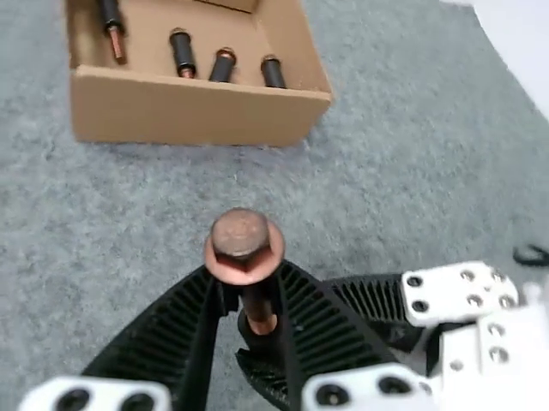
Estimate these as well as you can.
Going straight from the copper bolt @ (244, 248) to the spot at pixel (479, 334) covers 7.9 cm.
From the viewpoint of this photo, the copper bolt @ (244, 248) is 10.7 cm away.
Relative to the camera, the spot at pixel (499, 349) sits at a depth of 11.5 cm.
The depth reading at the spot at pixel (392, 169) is 38.7 cm.
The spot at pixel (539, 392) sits 10.1 cm from the camera.
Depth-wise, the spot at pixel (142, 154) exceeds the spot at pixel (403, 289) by 15.1 cm.
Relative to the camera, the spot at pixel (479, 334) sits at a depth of 12.1 cm.
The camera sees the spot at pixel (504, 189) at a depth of 42.4 cm.
